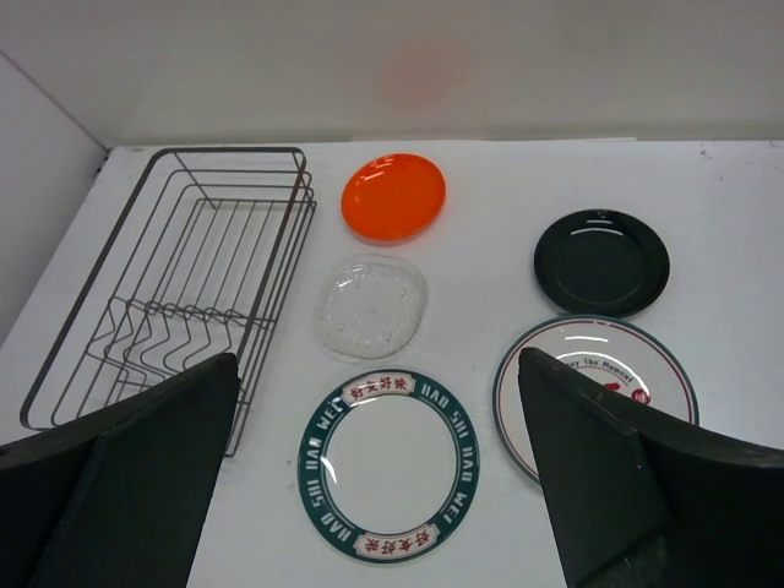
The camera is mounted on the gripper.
[request] Should a centred tool travel away from or towards the left side of the frame to grab the dish rack at (178, 293)? Answer in JSON.
[reply] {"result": "towards"}
[request] If the dish rack at (178, 293) were dragged vertically to the bottom of the photo, would the bottom-right quarter contain it? Answer in JSON.
[reply] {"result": "no"}
